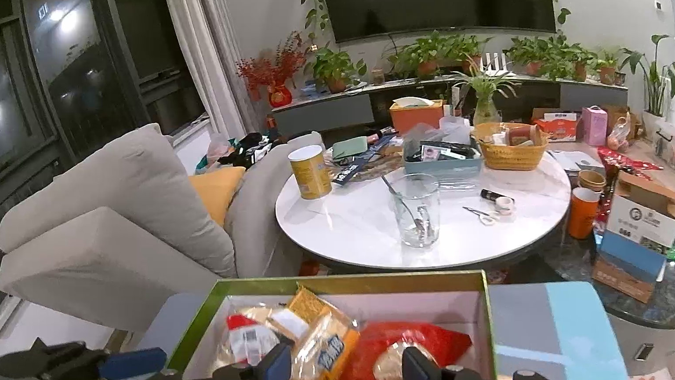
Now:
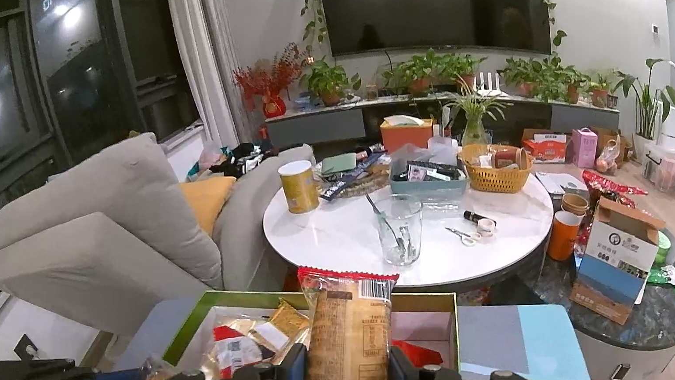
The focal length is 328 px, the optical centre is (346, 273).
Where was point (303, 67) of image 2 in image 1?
[306, 55]
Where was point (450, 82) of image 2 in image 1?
[456, 63]
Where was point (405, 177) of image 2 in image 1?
[419, 157]
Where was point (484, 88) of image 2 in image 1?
[490, 68]
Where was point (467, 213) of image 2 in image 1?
[484, 192]
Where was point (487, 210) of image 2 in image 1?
[504, 188]
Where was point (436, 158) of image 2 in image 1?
[449, 137]
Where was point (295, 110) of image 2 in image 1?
[302, 98]
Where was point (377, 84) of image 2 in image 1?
[383, 68]
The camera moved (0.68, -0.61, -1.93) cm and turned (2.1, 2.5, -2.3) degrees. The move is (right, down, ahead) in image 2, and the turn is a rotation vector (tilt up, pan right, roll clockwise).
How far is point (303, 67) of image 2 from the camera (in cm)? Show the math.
Same point in image 1: (306, 55)
Lens distortion: too large to triangulate
Estimated depth: about 196.1 cm
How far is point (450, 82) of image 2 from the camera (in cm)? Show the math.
Same point in image 1: (456, 63)
Lens distortion: too large to triangulate
Estimated depth: about 187.6 cm
